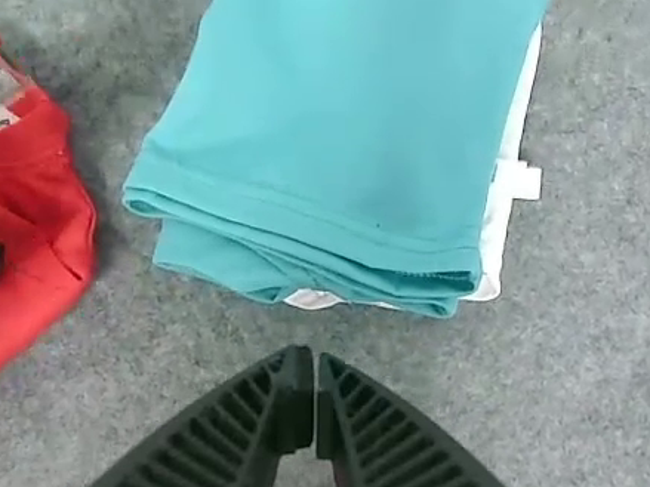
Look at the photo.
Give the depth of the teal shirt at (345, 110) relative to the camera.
28.1cm

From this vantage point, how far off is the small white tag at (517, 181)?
29.0cm

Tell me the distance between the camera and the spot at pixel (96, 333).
29.2cm

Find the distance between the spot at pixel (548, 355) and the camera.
30.9cm

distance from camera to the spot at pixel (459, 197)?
27.4cm

